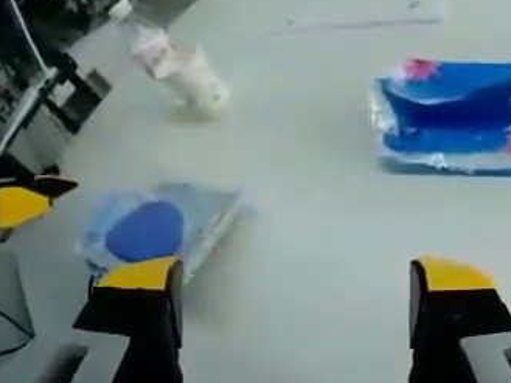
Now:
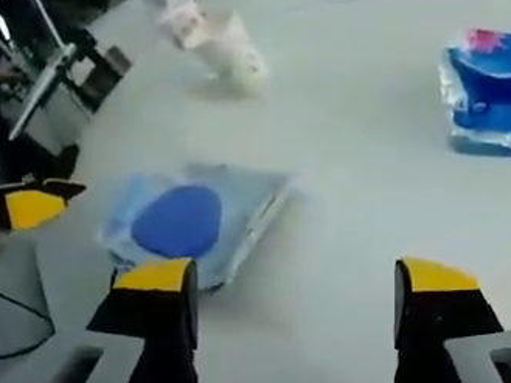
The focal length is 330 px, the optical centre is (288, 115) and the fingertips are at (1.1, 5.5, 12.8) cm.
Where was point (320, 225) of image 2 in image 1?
[269, 238]
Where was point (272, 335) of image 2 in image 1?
[233, 341]
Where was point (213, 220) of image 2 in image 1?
[176, 233]
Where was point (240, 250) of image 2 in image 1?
[193, 258]
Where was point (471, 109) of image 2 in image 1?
[402, 133]
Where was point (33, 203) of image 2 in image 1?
[18, 201]
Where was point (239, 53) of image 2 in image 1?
[203, 83]
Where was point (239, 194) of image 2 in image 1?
[199, 210]
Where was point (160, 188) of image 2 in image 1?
[131, 204]
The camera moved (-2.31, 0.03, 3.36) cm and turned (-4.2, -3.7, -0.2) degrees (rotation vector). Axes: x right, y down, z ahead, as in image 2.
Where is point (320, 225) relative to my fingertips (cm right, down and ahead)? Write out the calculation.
In image 1: (269, 238)
Lens distortion: too large to triangulate
Depth ≈ 21.6 cm
Right of the camera ≈ 2.2 cm
Down from the camera ≈ 7.5 cm
Offset = (right, down, depth) − fingertips = (2.2, 7.5, 21.6) − (1.1, 5.5, 12.8) = (1.1, 2.0, 8.8) cm
Would the fingertips close on that exact spot? no
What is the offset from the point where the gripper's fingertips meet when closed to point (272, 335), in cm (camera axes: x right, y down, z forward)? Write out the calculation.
In image 1: (233, 341)
Lens distortion: too large to triangulate
Depth ≈ 17.6 cm
Right of the camera ≈ -1.0 cm
Down from the camera ≈ 14.1 cm
Offset = (right, down, depth) − fingertips = (-1.0, 14.1, 17.6) − (1.1, 5.5, 12.8) = (-2.1, 8.6, 4.8) cm
Would the fingertips close on that exact spot? no
